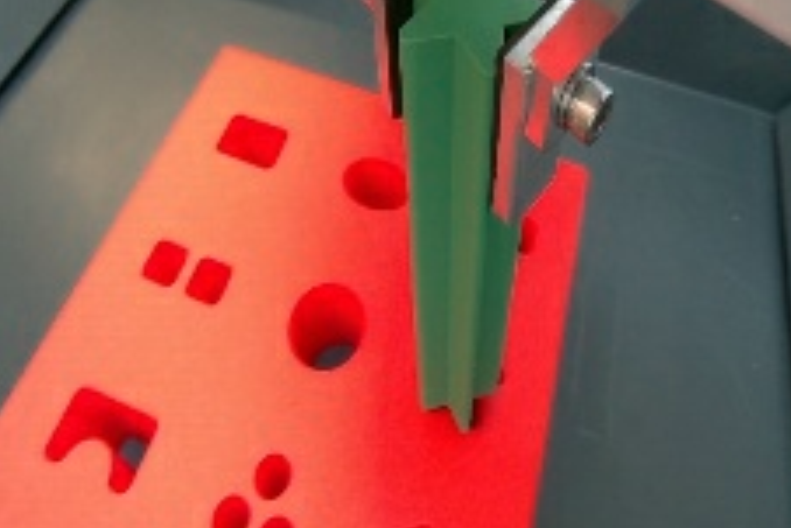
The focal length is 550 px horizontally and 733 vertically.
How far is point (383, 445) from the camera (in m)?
0.240
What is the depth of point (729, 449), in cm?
29.6
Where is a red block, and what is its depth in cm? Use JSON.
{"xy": [222, 445], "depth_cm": 23.6}
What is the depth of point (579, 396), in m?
0.305
